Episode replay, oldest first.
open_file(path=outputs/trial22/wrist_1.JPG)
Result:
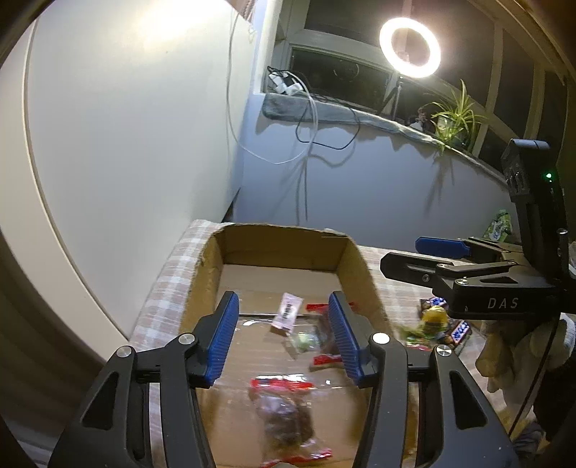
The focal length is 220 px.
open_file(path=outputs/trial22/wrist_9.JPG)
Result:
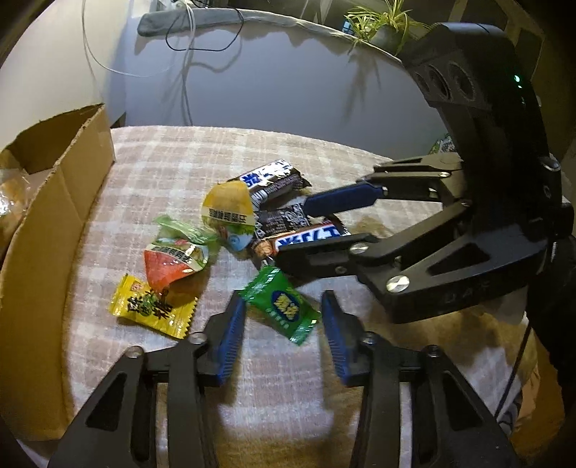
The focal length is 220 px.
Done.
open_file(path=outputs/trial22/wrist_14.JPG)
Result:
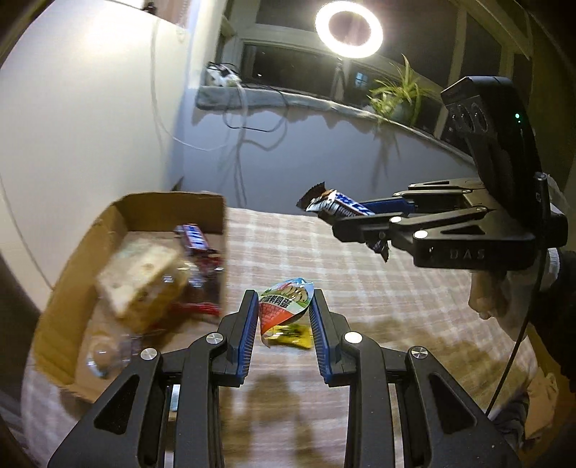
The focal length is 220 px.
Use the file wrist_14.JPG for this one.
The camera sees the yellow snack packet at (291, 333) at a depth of 0.209 m.
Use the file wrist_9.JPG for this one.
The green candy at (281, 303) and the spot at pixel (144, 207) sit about 0.127 m from each other.
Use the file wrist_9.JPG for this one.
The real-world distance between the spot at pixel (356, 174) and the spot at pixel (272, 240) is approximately 0.164 m.
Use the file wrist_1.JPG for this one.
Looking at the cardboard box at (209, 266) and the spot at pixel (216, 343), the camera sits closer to the spot at pixel (216, 343).
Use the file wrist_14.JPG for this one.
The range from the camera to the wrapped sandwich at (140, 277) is 0.158 m.
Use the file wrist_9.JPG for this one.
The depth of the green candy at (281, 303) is 0.115 m.
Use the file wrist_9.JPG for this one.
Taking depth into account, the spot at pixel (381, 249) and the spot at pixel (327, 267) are 0.027 m apart.
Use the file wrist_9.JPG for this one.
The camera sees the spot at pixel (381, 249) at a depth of 0.085 m.
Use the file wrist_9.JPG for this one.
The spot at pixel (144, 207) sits 0.147 m from the camera.
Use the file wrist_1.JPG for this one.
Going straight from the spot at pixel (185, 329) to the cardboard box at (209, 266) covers 0.085 m.
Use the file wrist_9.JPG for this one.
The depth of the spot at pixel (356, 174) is 0.247 m.
